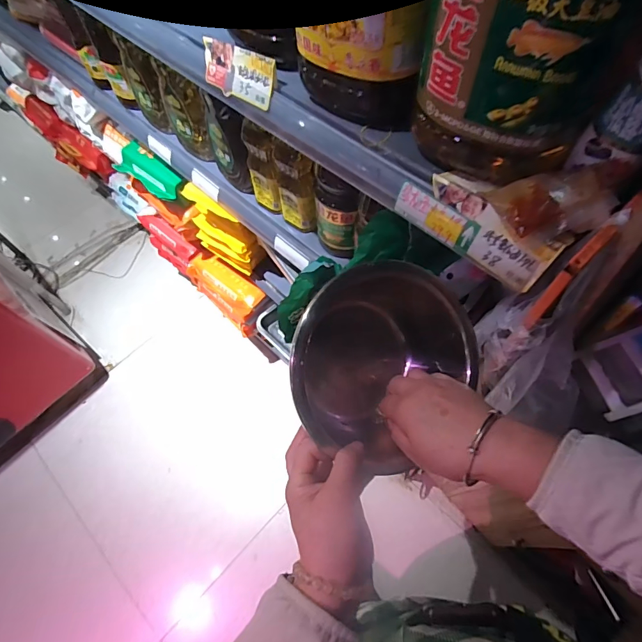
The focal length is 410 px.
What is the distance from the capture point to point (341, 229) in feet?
2.29

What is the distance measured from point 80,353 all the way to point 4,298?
0.868ft

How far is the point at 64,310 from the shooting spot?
5.170ft

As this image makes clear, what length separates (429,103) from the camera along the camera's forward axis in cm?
37.0

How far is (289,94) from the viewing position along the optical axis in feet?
1.62

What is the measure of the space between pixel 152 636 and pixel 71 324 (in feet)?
3.58

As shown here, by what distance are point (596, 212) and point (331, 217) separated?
0.40 metres

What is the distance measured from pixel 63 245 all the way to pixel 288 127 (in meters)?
1.63

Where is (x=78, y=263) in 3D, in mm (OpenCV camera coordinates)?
(-1015, -242, 1699)

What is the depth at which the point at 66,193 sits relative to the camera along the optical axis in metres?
1.81

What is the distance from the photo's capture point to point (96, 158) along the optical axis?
144.1 cm

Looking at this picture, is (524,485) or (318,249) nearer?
(524,485)

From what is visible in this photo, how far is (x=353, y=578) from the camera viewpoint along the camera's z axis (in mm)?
310

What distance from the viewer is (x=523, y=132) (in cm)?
33.6

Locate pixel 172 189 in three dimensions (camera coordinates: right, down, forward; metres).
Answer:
(-0.384, -0.339, 1.047)

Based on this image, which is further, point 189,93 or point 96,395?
point 96,395

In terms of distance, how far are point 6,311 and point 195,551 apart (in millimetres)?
876

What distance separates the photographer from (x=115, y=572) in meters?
1.20

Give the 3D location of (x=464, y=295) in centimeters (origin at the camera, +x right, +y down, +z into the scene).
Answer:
(18.2, -3.3, 51.6)

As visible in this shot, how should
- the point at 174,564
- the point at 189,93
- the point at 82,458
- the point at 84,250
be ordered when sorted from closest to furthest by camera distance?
1. the point at 189,93
2. the point at 174,564
3. the point at 82,458
4. the point at 84,250

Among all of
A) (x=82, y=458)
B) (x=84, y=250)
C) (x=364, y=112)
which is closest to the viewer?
(x=364, y=112)

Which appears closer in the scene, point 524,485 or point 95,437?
point 524,485

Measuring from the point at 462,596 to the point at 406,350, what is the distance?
1025mm
